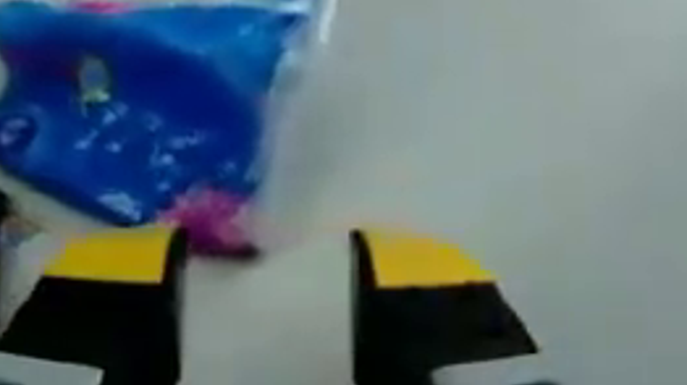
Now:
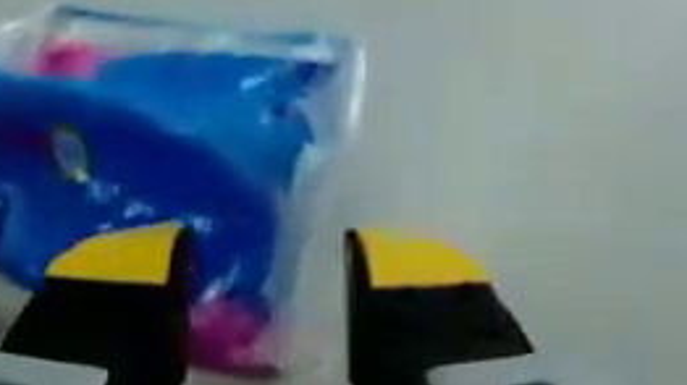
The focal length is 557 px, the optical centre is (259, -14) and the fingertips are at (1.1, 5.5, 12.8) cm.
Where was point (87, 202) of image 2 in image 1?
[106, 121]
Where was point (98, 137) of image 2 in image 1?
[120, 65]
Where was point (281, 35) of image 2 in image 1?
out of view
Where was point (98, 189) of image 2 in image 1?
[116, 108]
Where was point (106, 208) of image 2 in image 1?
[123, 123]
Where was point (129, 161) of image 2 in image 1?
[145, 83]
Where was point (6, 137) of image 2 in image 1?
[37, 68]
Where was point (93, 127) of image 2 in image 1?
[117, 55]
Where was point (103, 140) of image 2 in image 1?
[125, 67]
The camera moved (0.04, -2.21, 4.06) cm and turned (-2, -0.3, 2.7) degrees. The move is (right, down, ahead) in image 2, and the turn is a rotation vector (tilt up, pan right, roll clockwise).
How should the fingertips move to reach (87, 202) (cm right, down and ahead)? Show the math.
Match in image 1: (106, 121)
Lens distortion: too large to triangulate
Estimated depth ≈ 15.6 cm
Right of the camera ≈ -5.3 cm
Down from the camera ≈ 6.7 cm
From the fingertips = (right, down, depth) - fingertips = (-5.3, 6.7, 15.6) - (1.1, 5.5, 12.8) = (-6.4, 1.2, 2.8) cm
Would the fingertips close on that exact spot? no
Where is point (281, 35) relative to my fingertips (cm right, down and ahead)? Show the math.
Match in image 1: out of view, so can't triangulate
Estimated depth ≈ 18.1 cm
Right of the camera = (x - centre x) · depth / focal length = (281 - 259) · 18.1 / 557 = 0.7 cm
Down from the camera = (y - centre y) · depth / focal length = (35 - (-14)) · 18.1 / 557 = 1.6 cm
From the fingertips = (right, down, depth) - fingertips = (0.7, 1.6, 18.1) - (1.1, 5.5, 12.8) = (-0.4, -3.9, 5.3) cm
Would the fingertips close on that exact spot? no
